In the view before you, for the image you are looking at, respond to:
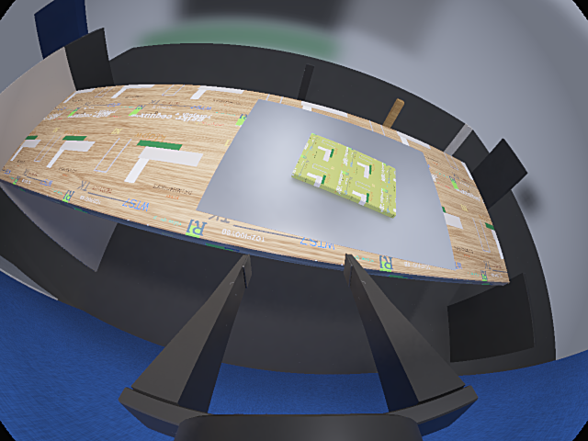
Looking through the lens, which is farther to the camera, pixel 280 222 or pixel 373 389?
pixel 373 389

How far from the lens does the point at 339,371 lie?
101.9 centimetres

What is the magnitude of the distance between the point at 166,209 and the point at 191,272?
938 mm

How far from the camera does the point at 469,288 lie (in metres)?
1.49

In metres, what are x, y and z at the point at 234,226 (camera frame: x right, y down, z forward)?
(-0.100, 0.010, 0.364)

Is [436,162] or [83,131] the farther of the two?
[436,162]

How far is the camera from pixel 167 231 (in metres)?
0.34

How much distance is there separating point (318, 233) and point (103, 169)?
0.50 m

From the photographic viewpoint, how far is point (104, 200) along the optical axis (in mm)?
327

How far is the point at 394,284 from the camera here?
1.38 m

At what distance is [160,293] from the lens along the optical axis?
1045 millimetres

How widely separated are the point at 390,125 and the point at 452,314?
1.55 metres

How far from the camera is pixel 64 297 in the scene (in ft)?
2.66

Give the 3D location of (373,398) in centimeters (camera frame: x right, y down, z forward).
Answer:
(20.8, 46.6, 42.1)

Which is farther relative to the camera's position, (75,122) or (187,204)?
(75,122)

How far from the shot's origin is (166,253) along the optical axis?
117.6 cm

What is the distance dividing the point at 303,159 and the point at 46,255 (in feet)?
6.37
